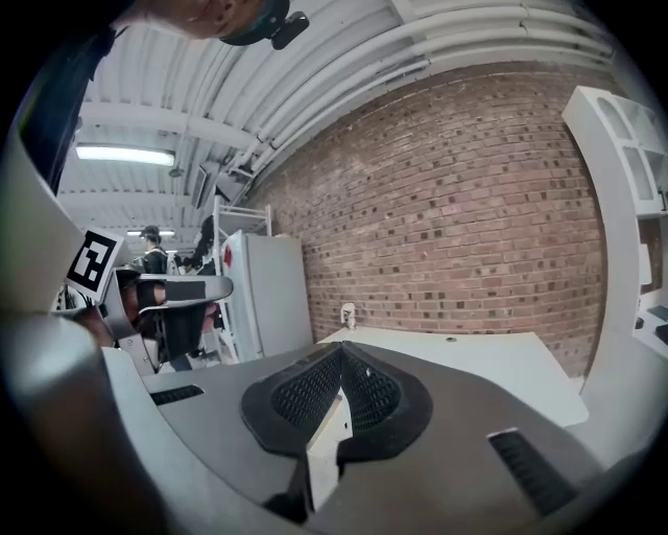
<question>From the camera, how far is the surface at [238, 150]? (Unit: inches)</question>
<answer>Approximately 57.7 in</answer>
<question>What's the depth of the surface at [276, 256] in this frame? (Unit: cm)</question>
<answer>Approximately 114.1 cm</answer>
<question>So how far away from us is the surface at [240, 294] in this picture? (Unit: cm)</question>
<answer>Approximately 96.8 cm</answer>
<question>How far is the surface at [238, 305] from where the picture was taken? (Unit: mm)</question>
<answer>Approximately 1019 mm</answer>
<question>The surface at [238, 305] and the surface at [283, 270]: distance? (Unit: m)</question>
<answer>Approximately 0.431 m</answer>
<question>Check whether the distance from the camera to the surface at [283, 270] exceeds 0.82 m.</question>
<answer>Yes</answer>
